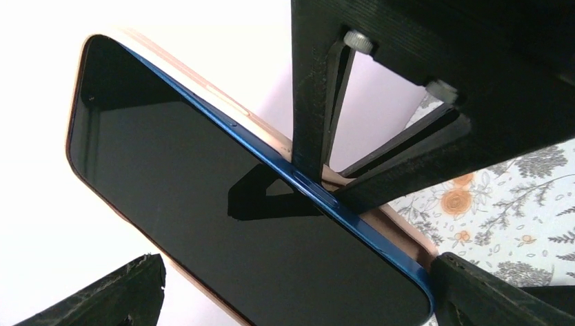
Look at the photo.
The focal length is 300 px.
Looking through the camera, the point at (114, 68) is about 10.2 centimetres away.
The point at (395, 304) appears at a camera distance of 9.3 centimetres.
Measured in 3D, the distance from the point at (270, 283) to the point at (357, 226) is 4.2 centimetres.
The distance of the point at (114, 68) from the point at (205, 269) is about 8.1 centimetres.
